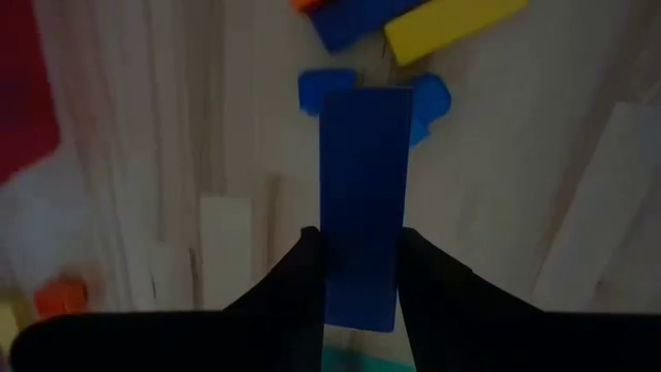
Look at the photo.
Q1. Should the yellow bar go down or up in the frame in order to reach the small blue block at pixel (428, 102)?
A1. down

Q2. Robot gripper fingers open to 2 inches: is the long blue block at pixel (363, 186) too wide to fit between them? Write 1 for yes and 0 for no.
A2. 0

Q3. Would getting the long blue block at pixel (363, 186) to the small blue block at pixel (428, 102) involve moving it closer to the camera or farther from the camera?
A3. farther

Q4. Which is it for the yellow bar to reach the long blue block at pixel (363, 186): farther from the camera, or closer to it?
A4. closer

